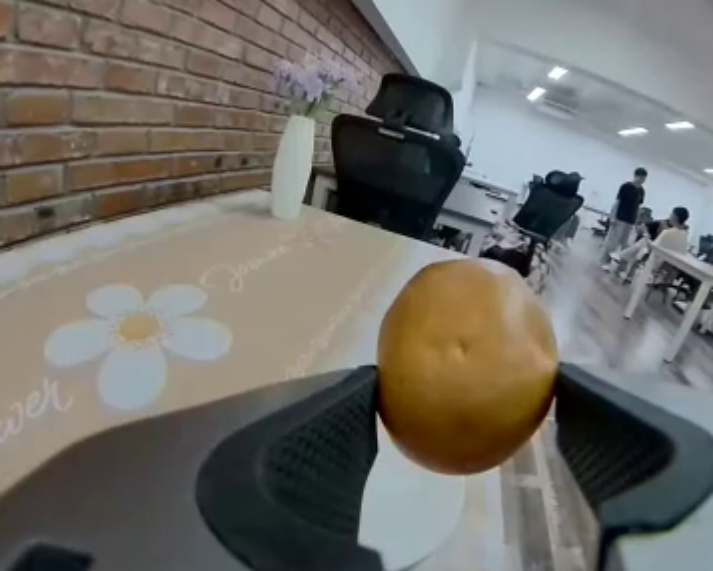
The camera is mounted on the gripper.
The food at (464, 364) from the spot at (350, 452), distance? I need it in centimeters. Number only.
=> 4.2
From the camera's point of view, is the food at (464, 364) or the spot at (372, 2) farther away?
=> spot at (372, 2)
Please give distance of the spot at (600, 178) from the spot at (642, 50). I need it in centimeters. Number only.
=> 266.1
